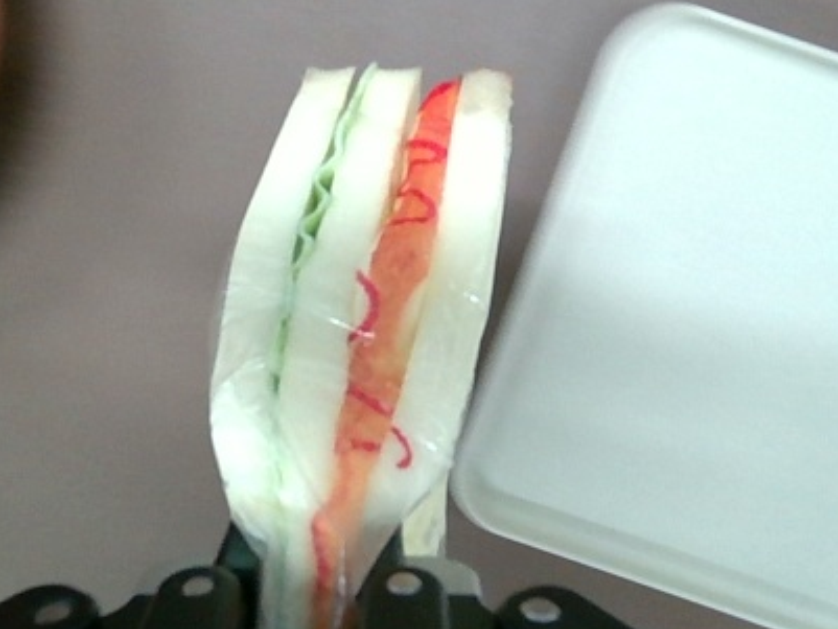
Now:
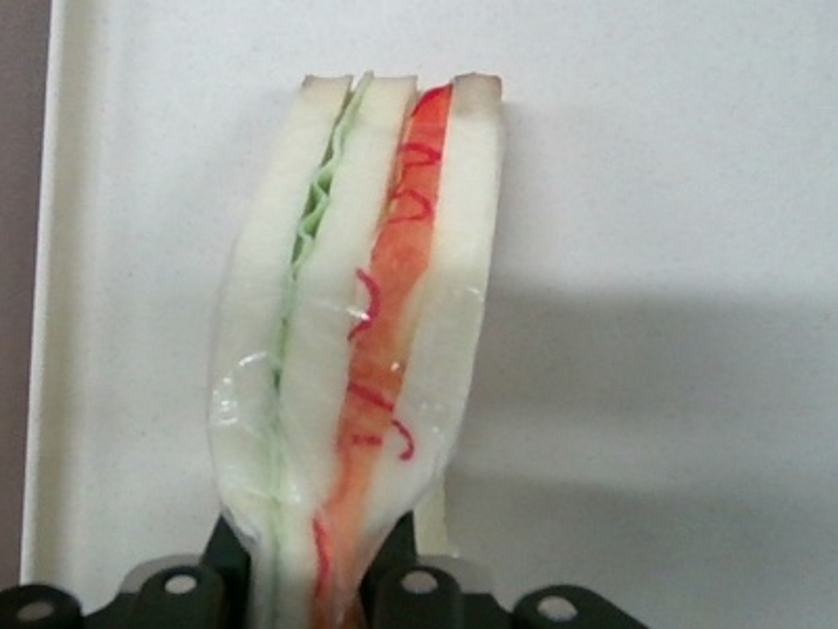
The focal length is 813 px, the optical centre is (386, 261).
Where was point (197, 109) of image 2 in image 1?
[642, 147]
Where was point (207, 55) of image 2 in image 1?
[656, 119]
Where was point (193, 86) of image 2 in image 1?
[643, 134]
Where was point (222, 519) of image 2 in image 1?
on the gripper
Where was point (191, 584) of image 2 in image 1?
on the gripper
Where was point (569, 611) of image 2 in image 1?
on the gripper
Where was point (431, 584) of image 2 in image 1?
on the gripper
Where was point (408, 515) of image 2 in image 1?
on the gripper
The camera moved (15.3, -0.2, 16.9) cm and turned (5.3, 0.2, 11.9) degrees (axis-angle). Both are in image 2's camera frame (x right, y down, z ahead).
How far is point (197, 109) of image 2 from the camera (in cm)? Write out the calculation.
In image 1: (642, 147)
Lens distortion: small
Without the rotation = (642, 147) rotated by (-5.3, -0.2, -11.9) degrees = (615, 173)
Shift in x = 615 - 197 = 418 px
Pixels from centre = 615 - 386 = 229 px
Depth = (focal length * move right - pixels from centre * move ahead) / shift = (813 * 15.3 - 229 * 16.9) / 418 = (12438.9 - 3870.1) / 418 = 8568.8 / 418 = 20.5 cm
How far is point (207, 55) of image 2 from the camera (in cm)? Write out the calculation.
In image 1: (656, 119)
Lens distortion: small
Without the rotation = (656, 119) rotated by (-5.3, -0.2, -11.9) degrees = (622, 144)
Shift in x = 622 - 207 = 415 px
Pixels from centre = 622 - 386 = 236 px
Depth = (focal length * move right - pixels from centre * move ahead) / shift = (813 * 15.3 - 236 * 16.9) / 415 = (12438.9 - 3988.4) / 415 = 8450.5 / 415 = 20.4 cm
